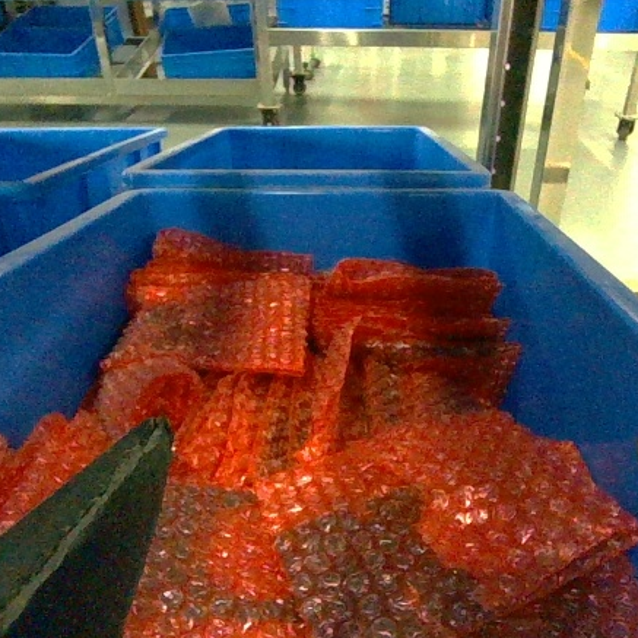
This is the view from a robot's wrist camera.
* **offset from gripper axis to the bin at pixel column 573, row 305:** right by 11 cm / down by 10 cm
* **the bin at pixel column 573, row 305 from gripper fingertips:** 26 cm
